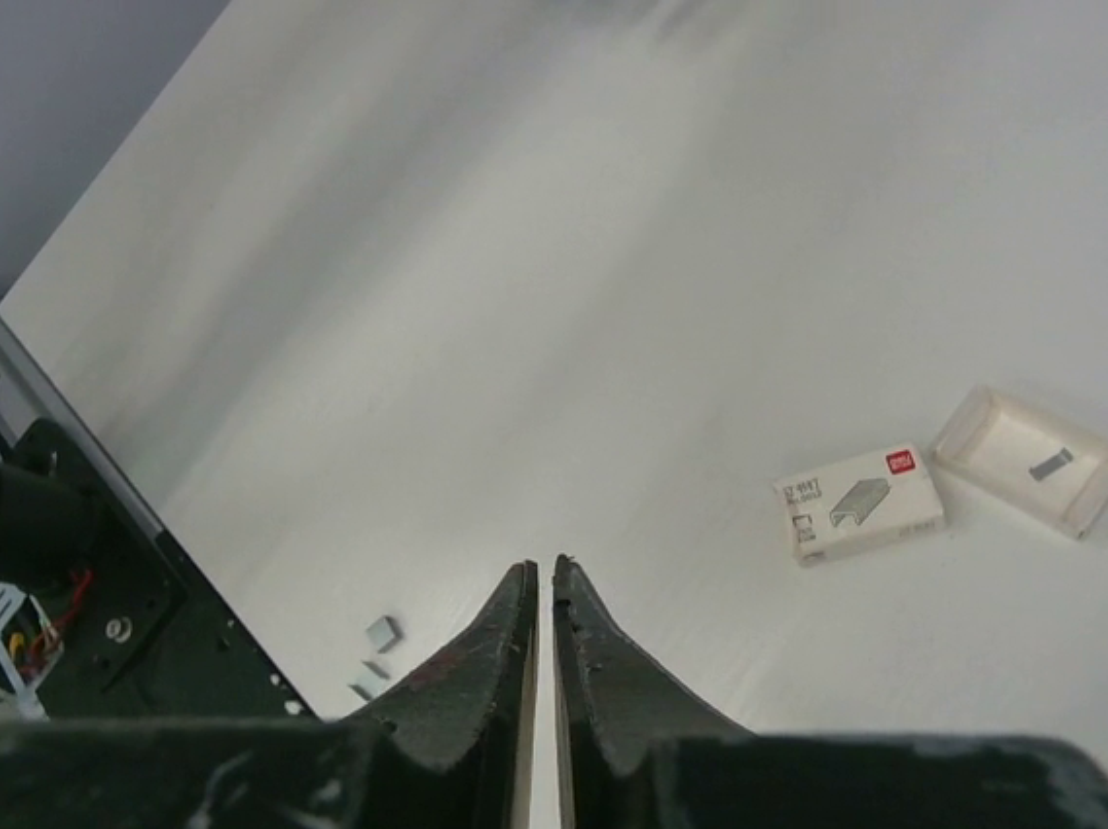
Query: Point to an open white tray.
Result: (1031, 460)
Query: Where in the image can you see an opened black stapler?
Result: not in this picture
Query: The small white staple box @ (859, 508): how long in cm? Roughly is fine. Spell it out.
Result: five centimetres
